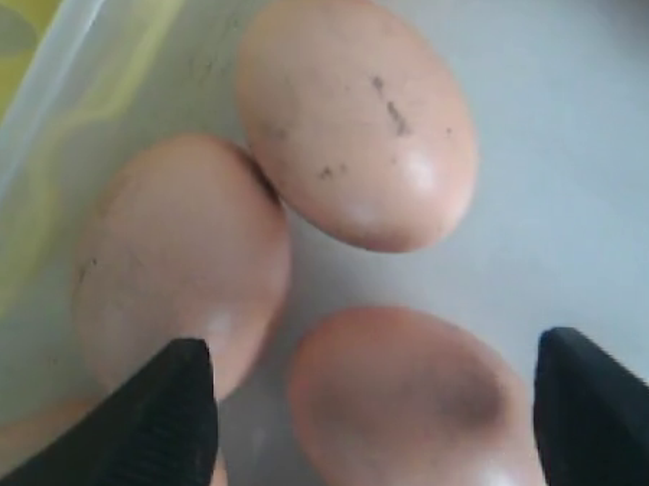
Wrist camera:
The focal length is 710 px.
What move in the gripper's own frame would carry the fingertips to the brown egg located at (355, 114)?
0.3 cm left, 4.1 cm up, 2.5 cm forward

